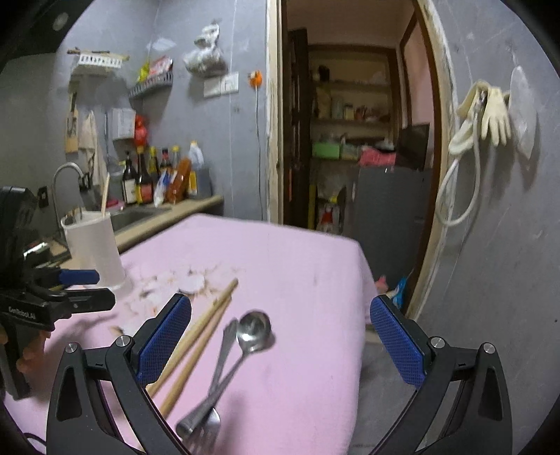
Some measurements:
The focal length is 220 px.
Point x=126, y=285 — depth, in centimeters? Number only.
27.8
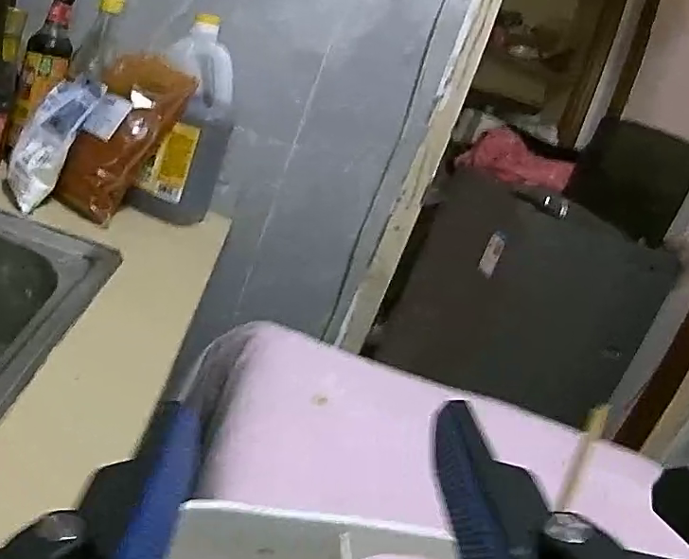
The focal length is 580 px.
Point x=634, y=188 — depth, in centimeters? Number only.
144.1
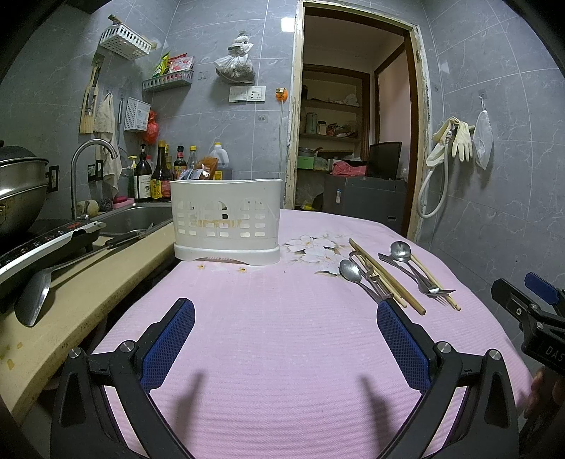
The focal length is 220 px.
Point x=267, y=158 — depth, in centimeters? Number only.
95.5
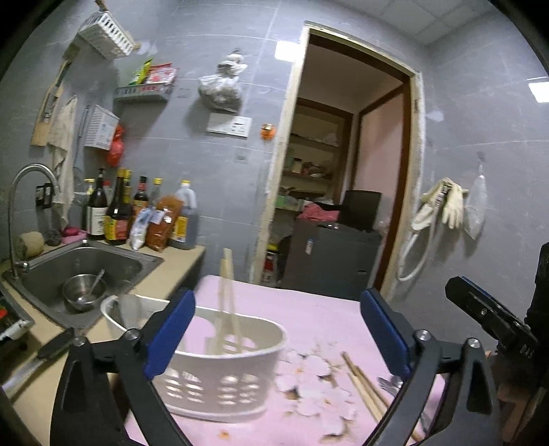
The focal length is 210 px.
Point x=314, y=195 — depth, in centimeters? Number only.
213.8
